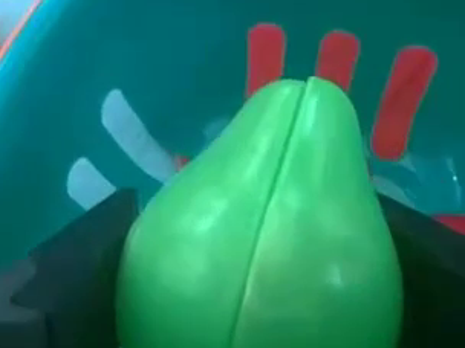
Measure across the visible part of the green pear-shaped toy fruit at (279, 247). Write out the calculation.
Actual size ≈ 4.5 cm
Opposite edges: (124, 247), (393, 247)
Size in the image = 393 − 124 = 269 px
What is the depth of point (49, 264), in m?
0.072
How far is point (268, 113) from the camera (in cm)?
9.0
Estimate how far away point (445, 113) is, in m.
0.183
